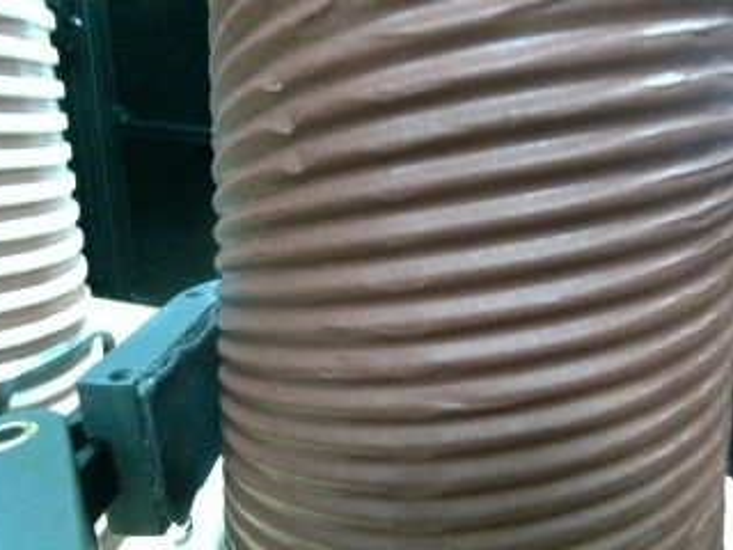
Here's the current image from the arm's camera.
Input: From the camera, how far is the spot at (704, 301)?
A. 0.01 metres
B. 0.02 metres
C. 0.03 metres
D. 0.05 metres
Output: D
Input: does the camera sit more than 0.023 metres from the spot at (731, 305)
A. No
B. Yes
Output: B
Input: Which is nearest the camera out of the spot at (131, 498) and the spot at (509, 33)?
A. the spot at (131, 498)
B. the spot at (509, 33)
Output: B
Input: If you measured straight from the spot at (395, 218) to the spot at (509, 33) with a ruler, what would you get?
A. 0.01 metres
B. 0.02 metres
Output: B
